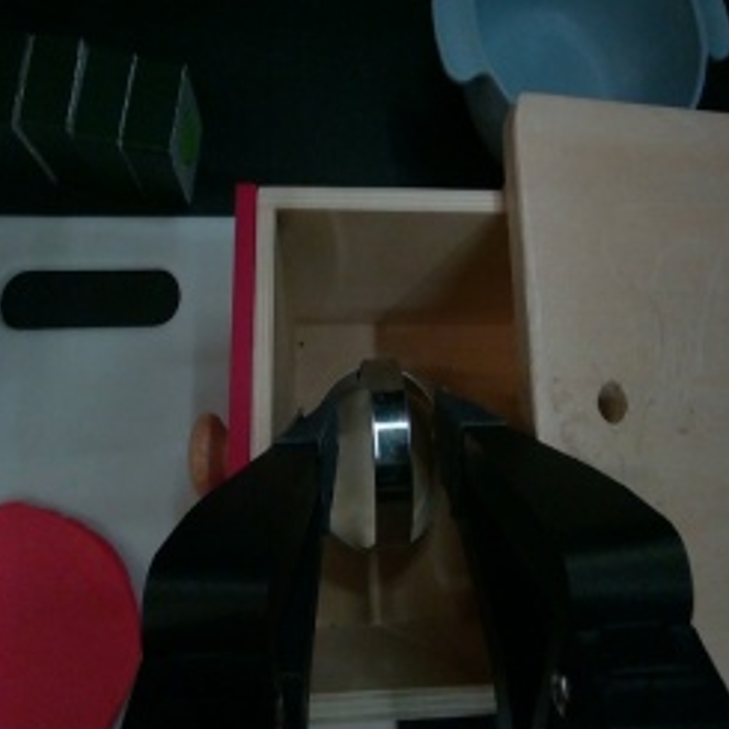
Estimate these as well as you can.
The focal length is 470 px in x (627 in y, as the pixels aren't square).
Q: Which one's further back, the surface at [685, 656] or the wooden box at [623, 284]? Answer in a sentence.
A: For the surface at [685, 656] versus the wooden box at [623, 284], the deeper object is the wooden box at [623, 284].
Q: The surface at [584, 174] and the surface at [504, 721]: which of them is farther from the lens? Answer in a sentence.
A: Of the surface at [584, 174] and the surface at [504, 721], the camera is farther from the surface at [584, 174].
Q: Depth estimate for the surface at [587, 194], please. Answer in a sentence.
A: From the lens, the surface at [587, 194] is about 12.6 cm away.
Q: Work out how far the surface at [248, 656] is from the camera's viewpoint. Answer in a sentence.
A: Relative to the camera, the surface at [248, 656] sits at a depth of 7.0 cm.
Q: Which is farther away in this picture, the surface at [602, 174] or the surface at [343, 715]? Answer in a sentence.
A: From the camera's viewpoint, the farther of the surface at [602, 174] and the surface at [343, 715] is the surface at [602, 174].
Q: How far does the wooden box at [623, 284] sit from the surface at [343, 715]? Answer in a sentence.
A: Measured in 3D, the distance from the surface at [343, 715] to the wooden box at [623, 284] is 10.7 cm.
